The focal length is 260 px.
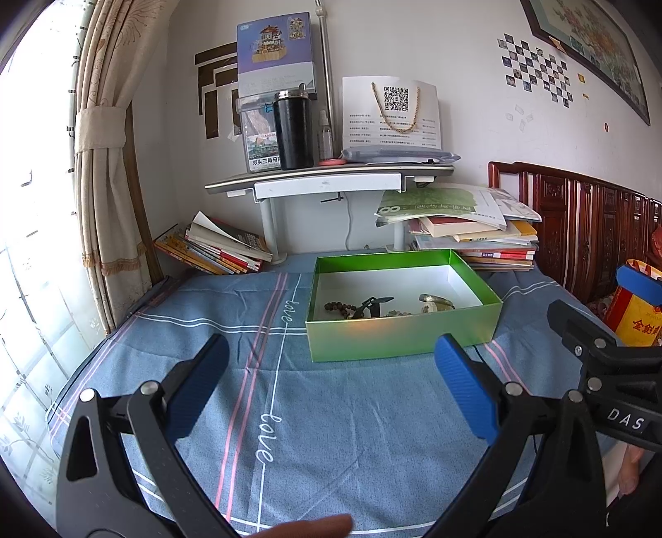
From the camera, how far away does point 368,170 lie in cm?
39.4

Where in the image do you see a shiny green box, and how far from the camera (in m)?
(403, 337), 0.314 m

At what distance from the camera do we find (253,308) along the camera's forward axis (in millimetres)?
474

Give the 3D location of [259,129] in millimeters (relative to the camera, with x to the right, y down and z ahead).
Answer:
(-153, -284, 478)

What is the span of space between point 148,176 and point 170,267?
26.0 centimetres

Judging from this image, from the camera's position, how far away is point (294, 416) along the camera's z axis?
255 mm

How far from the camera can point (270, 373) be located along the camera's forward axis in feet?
1.05

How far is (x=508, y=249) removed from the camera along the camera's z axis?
0.48 metres

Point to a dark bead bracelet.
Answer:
[337, 307]

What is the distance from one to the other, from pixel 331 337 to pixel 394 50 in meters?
0.75

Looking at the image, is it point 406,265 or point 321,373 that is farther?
point 406,265

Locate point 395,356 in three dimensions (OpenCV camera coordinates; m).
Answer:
(0.090, 0.132, 0.332)

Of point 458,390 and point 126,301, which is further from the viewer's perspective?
point 126,301

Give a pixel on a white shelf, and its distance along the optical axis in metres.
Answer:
(326,182), 0.398 metres

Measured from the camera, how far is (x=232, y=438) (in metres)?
0.22

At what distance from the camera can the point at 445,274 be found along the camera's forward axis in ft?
1.60

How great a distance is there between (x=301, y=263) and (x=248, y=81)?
49.9cm

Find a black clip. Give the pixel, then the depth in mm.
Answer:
(374, 304), 335 mm

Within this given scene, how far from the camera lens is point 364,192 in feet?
2.26

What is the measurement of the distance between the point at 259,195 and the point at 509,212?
1.608ft

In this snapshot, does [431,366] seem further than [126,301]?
No
